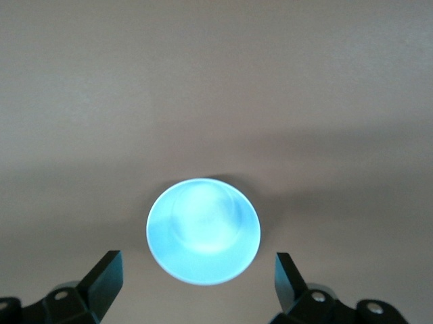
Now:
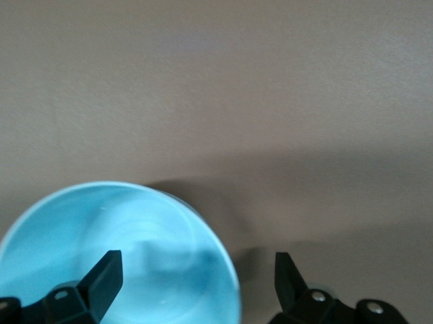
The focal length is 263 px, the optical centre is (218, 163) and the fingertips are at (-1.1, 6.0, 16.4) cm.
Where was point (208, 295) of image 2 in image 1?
[243, 229]
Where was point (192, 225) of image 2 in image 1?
[231, 193]
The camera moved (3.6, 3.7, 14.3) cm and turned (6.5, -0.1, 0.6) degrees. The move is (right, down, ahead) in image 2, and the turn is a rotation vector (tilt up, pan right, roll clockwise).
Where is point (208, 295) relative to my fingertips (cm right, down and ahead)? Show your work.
In image 1: (243, 229)
Lens distortion: small
With the camera's turn undone = (243, 229) rotated by (-6.5, 0.1, -0.6) degrees = (245, 262)
Parallax in x = 245 - 208 = 37 px
Pixels from centre = 245 - 218 = 27 px
Depth = (focal length * move right - pixels from centre * move ahead) / parallax = (263 * 3.6 - 27 * 14.3) / 37 = (946.8 - 386.1) / 37 = 560.7 / 37 = 15.2 cm
Right of the camera: about -0.6 cm
Down from the camera: about 7.8 cm
From the fingertips = (right, down, depth) - fingertips = (-0.6, 7.8, 15.2) - (-1.1, 6.0, 16.4) = (0.5, 1.8, -1.2) cm
Between the fingers? maybe
